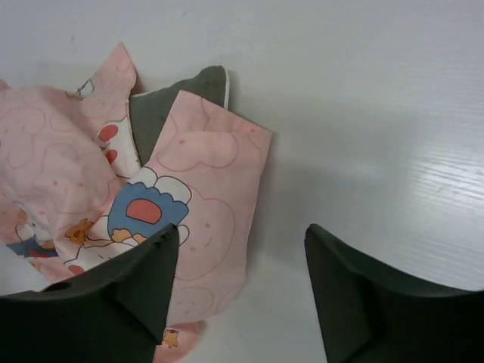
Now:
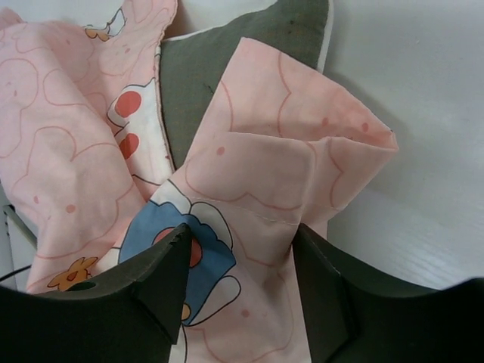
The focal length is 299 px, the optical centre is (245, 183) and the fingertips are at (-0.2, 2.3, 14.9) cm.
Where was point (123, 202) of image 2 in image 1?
[111, 185]
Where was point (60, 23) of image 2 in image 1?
[49, 87]
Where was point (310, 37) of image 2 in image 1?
[218, 91]
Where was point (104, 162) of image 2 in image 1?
[98, 162]
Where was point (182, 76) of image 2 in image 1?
[145, 113]
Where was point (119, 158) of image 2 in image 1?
[106, 161]
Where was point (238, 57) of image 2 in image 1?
[178, 100]
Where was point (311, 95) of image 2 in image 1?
[221, 119]
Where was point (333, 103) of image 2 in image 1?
[233, 123]
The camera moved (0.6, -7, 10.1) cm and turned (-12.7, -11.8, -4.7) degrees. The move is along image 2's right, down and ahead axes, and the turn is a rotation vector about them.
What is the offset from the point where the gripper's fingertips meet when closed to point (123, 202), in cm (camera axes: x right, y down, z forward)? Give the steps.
Same point in image 1: (111, 185)
Lens distortion: small
Corrected for the turn = (111, 185) rotated by (12.7, 11.8, 4.7) degrees = (180, 111)
Shift in y = 111 − 202 = -91 px
Pixels from centre = 111 − 183 = -72 px
Depth = (focal length × move down − pixels from centre × move ahead) / shift = (299 × (-7) − (-72) × 10.1) / (-91) = (-2093 − (-727.2)) / (-91) = -1365.8 / (-91) = 15.0 cm
Right of the camera = (x − centre x) × depth / focal length = (123 − 245) × 15.0 / 299 = -6.1 cm
Down from the camera = (y − centre y) × depth / focal length = (202 − 183) × 15.0 / 299 = 1.0 cm
Offset = (right, down, depth) − fingertips = (-6.1, 1.0, 15.0) − (-0.2, 2.3, 14.9) = (-5.9, -1.3, 0.1) cm
Is that point where the fingertips would close? no
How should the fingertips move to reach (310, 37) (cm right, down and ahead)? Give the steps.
Same point in image 1: (218, 91)
Lens distortion: small
Corrected for the turn = (218, 91) rotated by (12.7, 11.8, 4.7) degrees = (292, 11)
Shift in y = 11 − 37 = -26 px
Pixels from centre = 11 − 183 = -172 px
Depth = (focal length × move down − pixels from centre × move ahead) / shift = (299 × (-7) − (-172) × 10.1) / (-26) = (-2093 − (-1737.2)) / (-26) = -355.8 / (-26) = 13.7 cm
Right of the camera = (x − centre x) × depth / focal length = (310 − 245) × 13.7 / 299 = 3.0 cm
Down from the camera = (y − centre y) × depth / focal length = (37 − 183) × 13.7 / 299 = -6.7 cm
Offset = (right, down, depth) − fingertips = (3.0, -6.7, 13.7) − (-0.2, 2.3, 14.9) = (3.2, -9.0, -1.2) cm
Is that point where the fingertips would close? no
